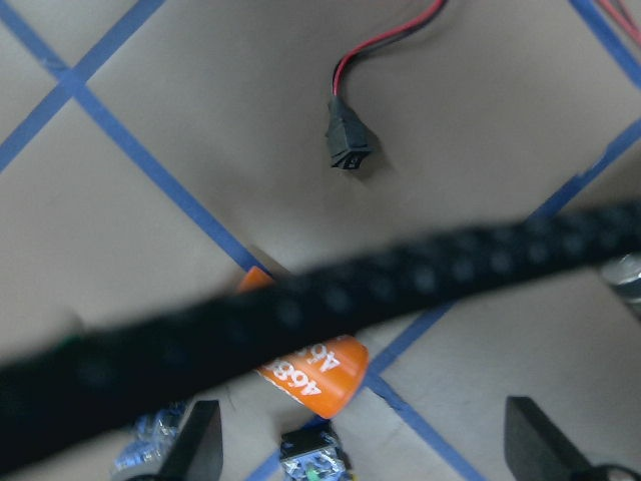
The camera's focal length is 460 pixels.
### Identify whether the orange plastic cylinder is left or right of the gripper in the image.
Left, that's it.

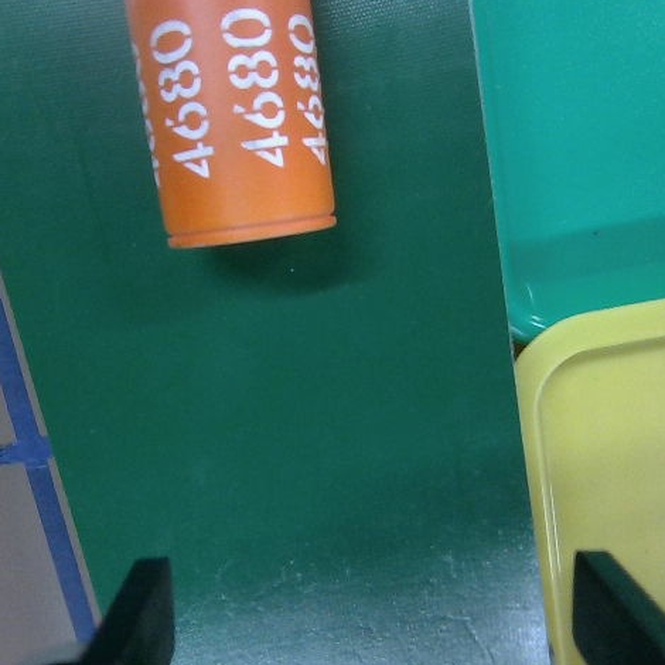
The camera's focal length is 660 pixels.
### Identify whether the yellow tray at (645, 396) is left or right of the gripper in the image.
Right, that's it.

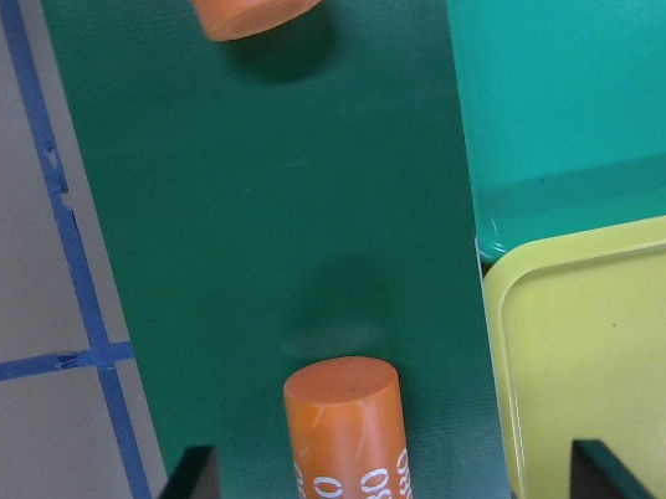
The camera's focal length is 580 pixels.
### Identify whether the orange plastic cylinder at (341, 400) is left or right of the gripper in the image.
Left, that's it.

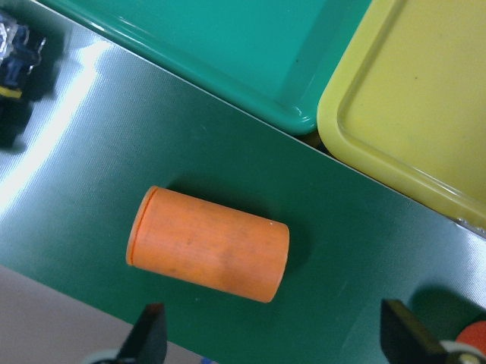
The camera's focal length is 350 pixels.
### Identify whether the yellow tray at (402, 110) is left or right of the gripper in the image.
Right, that's it.

